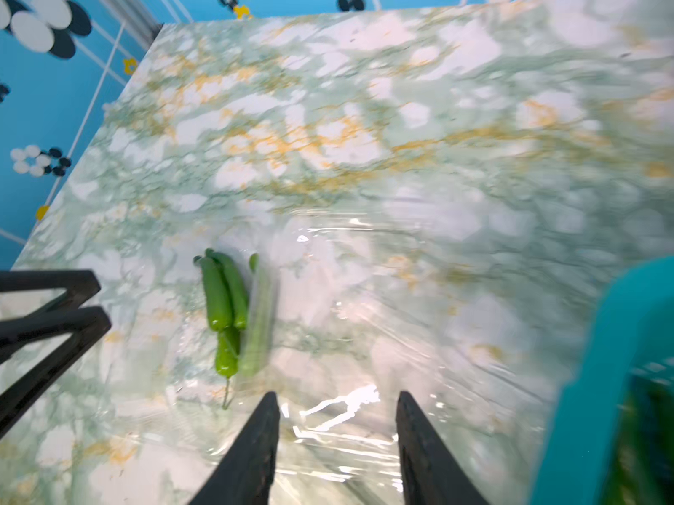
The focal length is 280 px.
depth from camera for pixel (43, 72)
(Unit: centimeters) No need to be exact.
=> Around 45 centimeters.
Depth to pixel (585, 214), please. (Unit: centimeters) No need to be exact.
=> Roughly 22 centimeters.
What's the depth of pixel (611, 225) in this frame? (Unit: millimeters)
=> It's 214 millimeters away.
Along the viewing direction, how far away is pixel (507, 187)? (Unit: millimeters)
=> 244 millimeters, roughly.
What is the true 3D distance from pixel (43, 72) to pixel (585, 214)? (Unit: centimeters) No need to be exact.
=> That's roughly 76 centimeters.
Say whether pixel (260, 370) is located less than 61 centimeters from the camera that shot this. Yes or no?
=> yes
